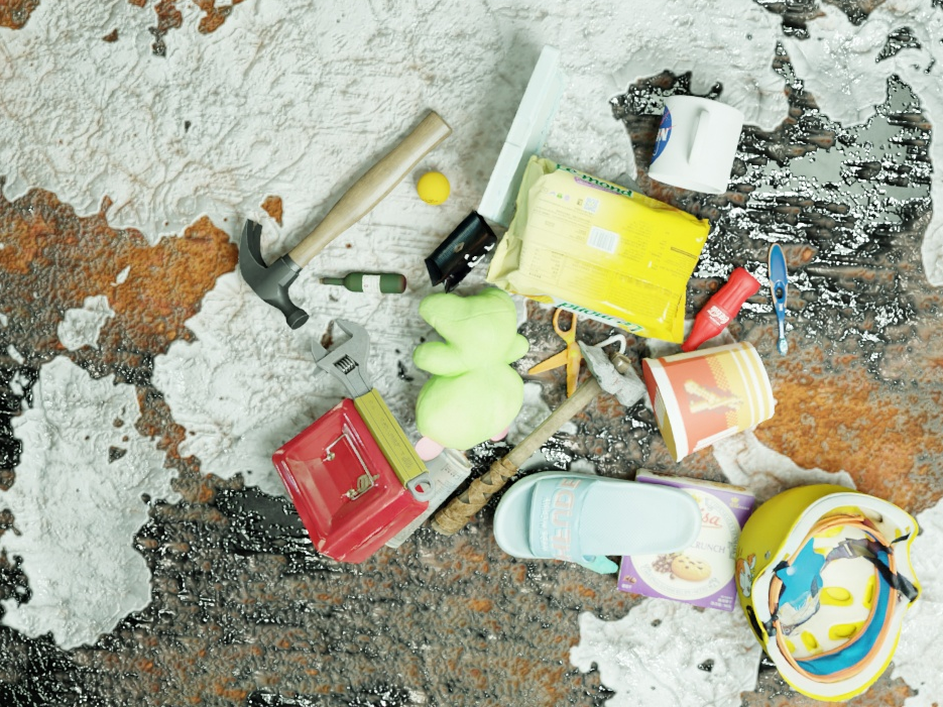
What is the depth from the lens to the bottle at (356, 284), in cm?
113.1
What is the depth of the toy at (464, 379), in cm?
108.1
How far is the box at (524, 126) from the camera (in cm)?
105.3
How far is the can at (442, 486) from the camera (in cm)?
113.0
